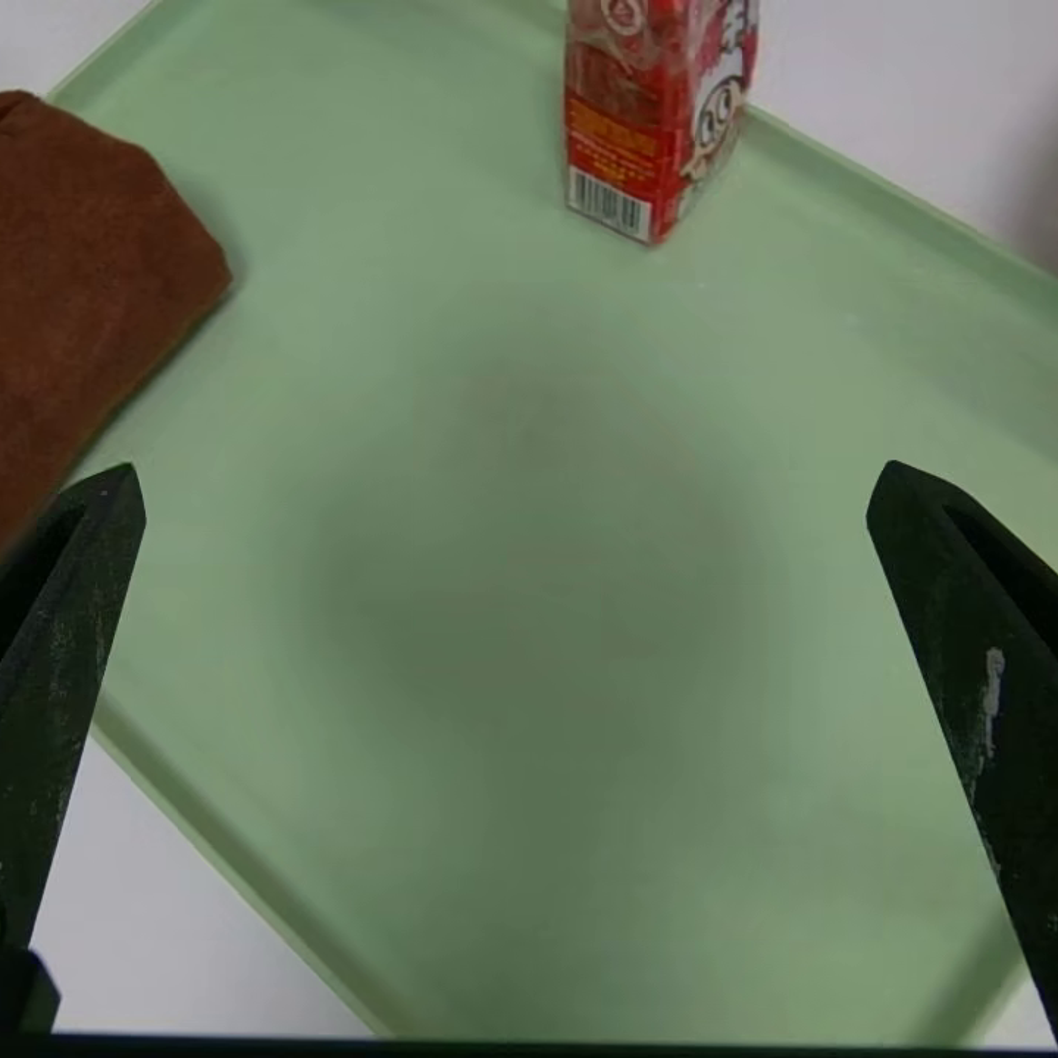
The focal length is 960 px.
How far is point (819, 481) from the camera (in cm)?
26.4
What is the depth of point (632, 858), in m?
0.237
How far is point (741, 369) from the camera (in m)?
0.278
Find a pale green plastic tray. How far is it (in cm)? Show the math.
Location: (513, 707)
Opposite edges: (319, 970), (790, 130)
Size in pixels = sqrt((790 - 319)^2 + (970 - 130)^2) = 963 px
Actual size ≈ 27.9 cm
Depth = focal length * actual size / size in pixels = 960 * 27.9 / 963 = 27.8 cm
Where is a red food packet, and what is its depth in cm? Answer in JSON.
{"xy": [657, 60], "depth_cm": 22.7}
